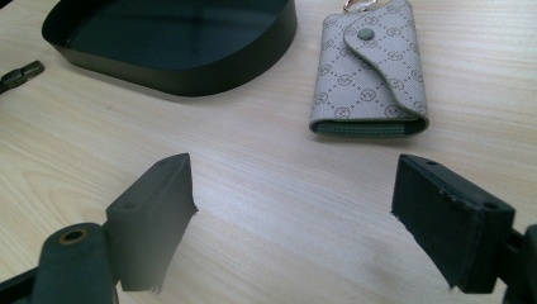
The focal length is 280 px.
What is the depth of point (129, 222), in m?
0.063
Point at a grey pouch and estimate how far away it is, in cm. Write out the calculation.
Pixel: (370, 104)
Edges: (318, 69), (421, 69)
Apparent span = 421 - 318 = 103 px
Actual span ≈ 6.1 cm
Distance = focal length · actual span / apparent span = 280 · 6.1 / 103 = 16.6 cm
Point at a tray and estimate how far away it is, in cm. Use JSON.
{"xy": [189, 47], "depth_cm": 26.0}
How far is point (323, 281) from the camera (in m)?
0.133
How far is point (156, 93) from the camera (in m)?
0.237
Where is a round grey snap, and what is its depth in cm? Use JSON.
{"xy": [366, 34], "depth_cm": 17.5}
